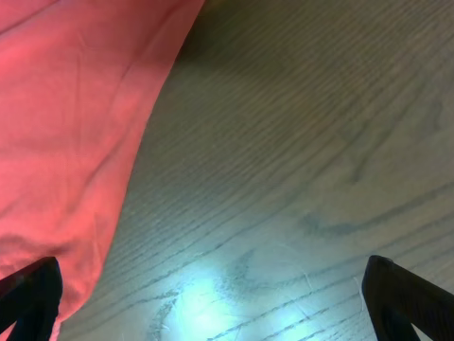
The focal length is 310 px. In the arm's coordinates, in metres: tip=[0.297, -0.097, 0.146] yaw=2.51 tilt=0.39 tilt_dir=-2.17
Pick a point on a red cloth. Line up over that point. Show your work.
Red cloth: at (39, 72)
Spot straight below the gripper: (212, 204)
Gap right in the image: about -0.140 m
Gap up in the image: about 0.105 m
Image right, in the arm's axes = (cos(yaw), sin(yaw)) = (cos(2.51), sin(2.51)) = (-0.807, 0.590)
Image up, in the arm's axes = (-sin(yaw), cos(yaw)) = (-0.590, -0.807)
Move = gap right * image right + gap up * image up = -0.140 * (-0.807, 0.590) + 0.105 * (-0.590, -0.807) = (0.051, -0.167) m
Target = tip + move = (0.297, -0.097) + (0.051, -0.167) = (0.348, -0.264) m
Distance to move = sqrt(0.051^2 + (-0.167)^2) = 0.175 m
Lined up before the move (within 0.02 m)? 0.175 >= 0.02, so no
